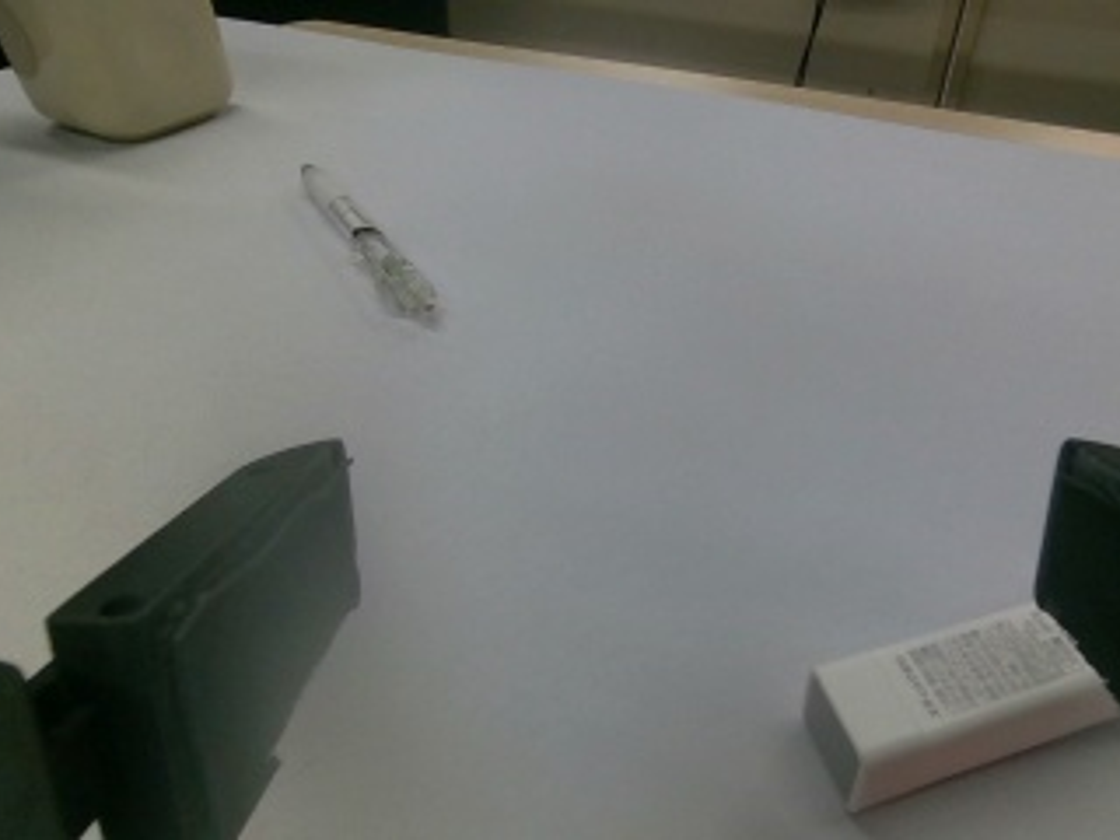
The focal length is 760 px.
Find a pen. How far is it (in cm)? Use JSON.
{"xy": [390, 267], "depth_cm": 28.1}
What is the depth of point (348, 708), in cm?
15.0
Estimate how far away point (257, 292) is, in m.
0.272
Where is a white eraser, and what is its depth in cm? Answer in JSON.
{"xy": [946, 701], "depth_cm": 12.9}
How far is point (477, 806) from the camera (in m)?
0.136
